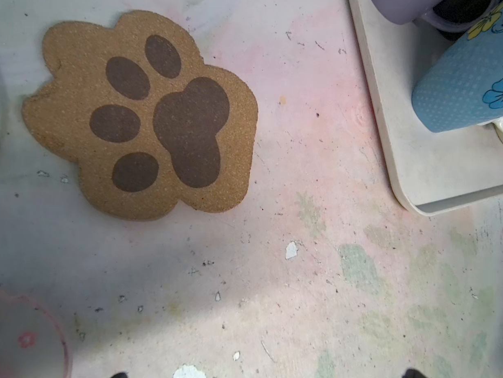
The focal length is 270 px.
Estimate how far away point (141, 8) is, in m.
0.166
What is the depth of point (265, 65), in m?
0.203
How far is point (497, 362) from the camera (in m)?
0.300
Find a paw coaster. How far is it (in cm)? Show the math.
Location: (150, 117)
Opposite edges: (126, 218), (152, 13)
Apparent span = sqrt((152 - 126)^2 + (218 - 13)^2) = 207 px
Physical span: about 11.7 cm
Depth = focal length * physical span / apparent span = 270 * 11.7 / 207 = 15.3 cm
